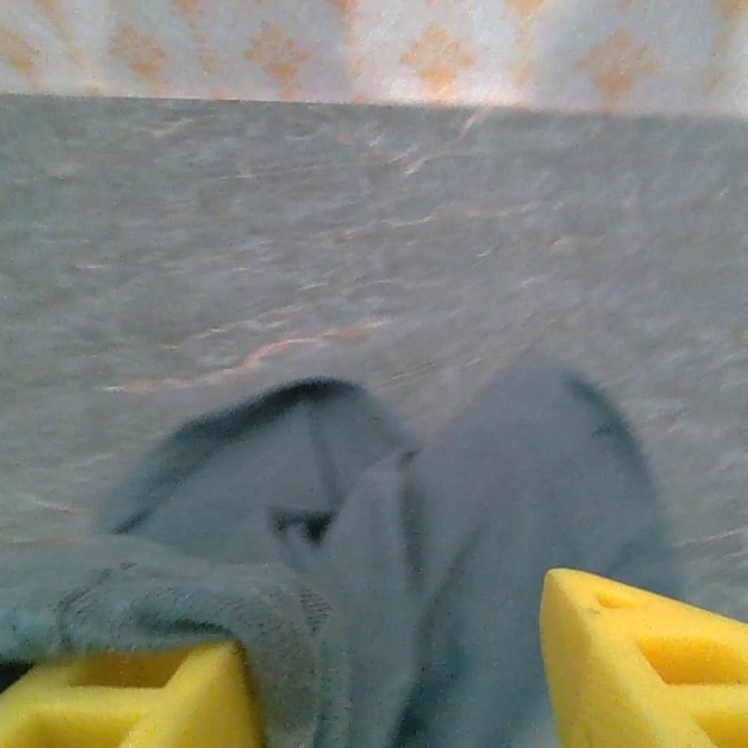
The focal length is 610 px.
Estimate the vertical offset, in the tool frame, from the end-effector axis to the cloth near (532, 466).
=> down: 117 mm
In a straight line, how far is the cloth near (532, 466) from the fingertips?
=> roughly 241 mm
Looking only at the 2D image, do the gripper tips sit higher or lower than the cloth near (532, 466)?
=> lower
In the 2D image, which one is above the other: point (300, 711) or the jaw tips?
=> the jaw tips
